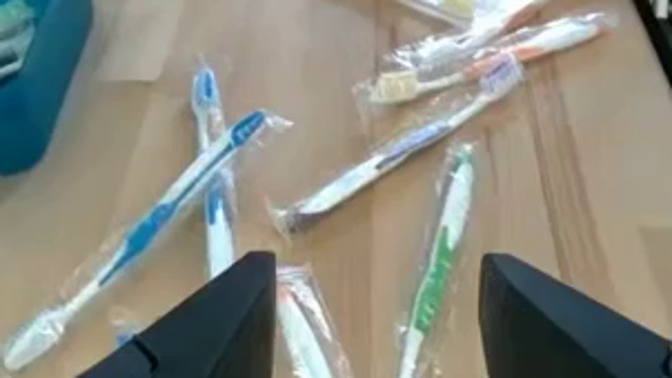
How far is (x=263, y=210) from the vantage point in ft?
1.281

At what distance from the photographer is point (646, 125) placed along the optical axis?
0.441 metres

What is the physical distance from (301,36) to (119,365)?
0.443 metres

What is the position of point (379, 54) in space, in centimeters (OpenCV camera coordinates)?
(2.9, -9.1, 48.4)

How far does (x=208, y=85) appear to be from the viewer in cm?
44.1

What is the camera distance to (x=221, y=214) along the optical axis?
0.378 meters

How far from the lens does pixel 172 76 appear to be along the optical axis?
0.467 m

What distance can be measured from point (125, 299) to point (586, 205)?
24.8 cm

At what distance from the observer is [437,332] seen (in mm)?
343

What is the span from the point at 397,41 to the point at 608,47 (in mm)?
143

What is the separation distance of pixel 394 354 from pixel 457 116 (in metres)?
0.165

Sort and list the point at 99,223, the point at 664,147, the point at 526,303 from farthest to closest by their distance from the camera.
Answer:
1. the point at 664,147
2. the point at 99,223
3. the point at 526,303

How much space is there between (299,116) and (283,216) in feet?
0.262

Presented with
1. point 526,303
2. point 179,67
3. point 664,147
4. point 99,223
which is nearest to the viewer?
point 526,303

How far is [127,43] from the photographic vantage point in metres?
0.491

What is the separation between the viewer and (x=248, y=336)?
82 mm

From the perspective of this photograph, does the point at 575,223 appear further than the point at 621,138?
No

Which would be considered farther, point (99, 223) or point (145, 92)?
point (145, 92)

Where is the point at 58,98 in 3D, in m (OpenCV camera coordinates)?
(-0.172, -0.056, 0.438)

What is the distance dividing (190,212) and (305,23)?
0.189m

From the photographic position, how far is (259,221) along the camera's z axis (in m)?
0.386

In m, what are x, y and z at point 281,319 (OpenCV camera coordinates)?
(-0.026, 0.061, 0.342)

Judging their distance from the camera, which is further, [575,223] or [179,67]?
[179,67]
